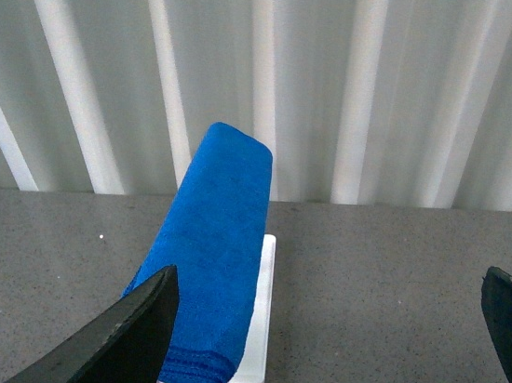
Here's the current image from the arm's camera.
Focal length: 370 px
If the hand keeps moving straight where it points, how far until the fingertips are level with the blue towel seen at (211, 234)?
=> about 163mm
Please report the left/right offset of the blue towel from the gripper.
=> 72mm to the left
